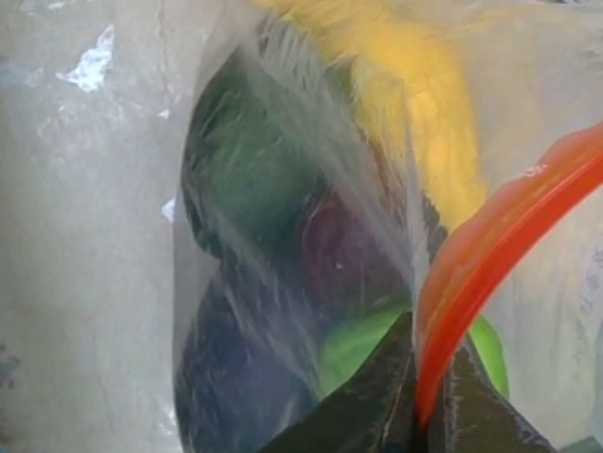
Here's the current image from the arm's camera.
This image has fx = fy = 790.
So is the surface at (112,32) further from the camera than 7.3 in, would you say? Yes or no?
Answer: Yes.
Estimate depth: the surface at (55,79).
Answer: Somewhere near 14.1 in.
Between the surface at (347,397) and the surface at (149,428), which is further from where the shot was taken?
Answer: The surface at (149,428) is further away.
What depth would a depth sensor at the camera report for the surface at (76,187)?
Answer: 14.4 in, roughly.
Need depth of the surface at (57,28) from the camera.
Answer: It's 13.9 in away.
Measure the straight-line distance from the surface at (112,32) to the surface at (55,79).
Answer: Close to 1.2 in.
